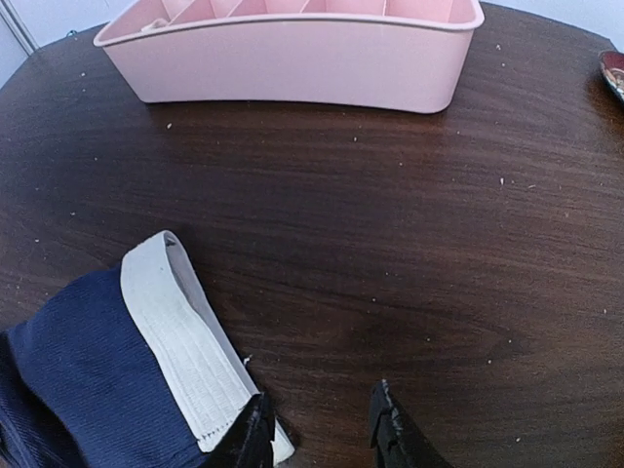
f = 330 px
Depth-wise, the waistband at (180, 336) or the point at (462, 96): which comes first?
The waistband at (180, 336).

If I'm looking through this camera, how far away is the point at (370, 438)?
About 140 millimetres.

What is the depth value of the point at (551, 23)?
About 307 millimetres.

